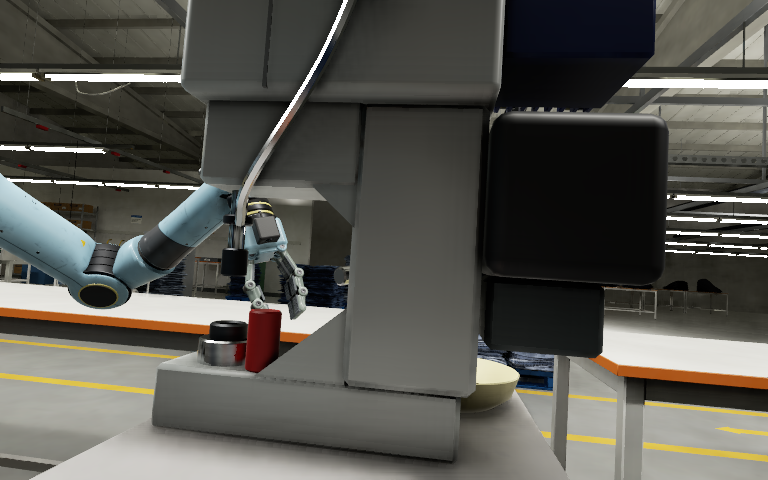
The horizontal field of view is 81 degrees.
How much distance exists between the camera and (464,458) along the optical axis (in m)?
0.34

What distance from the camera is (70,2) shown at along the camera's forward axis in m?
10.61

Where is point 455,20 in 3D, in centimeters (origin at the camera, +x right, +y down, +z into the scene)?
(5.1, -15.7, 32.2)

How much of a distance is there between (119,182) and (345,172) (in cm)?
1092.0

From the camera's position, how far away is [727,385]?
754 millimetres

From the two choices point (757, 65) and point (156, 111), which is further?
point (156, 111)

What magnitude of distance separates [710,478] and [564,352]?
2.53 m

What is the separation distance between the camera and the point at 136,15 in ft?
35.71

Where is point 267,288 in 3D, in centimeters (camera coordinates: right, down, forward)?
(-283.8, 118.1, 1097.5)

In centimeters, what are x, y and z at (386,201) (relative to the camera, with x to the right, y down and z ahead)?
(0.2, -2.9, 34.1)

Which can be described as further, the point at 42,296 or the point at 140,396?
the point at 140,396

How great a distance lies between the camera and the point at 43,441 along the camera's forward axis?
6.799 ft

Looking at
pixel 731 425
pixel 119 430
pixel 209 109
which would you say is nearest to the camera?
pixel 209 109

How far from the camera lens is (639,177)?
0.985 feet

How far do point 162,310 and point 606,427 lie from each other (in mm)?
2741

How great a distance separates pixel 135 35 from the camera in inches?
460.20

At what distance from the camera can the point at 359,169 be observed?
13.73 inches

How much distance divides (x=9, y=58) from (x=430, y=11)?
13.79m

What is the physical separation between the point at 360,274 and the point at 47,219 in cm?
61.5

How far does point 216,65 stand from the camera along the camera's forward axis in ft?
1.12

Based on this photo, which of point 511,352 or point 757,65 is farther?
point 757,65

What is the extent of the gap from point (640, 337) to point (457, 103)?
111.0 cm

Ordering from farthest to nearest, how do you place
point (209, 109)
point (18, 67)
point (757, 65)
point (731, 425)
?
point (757, 65)
point (18, 67)
point (731, 425)
point (209, 109)
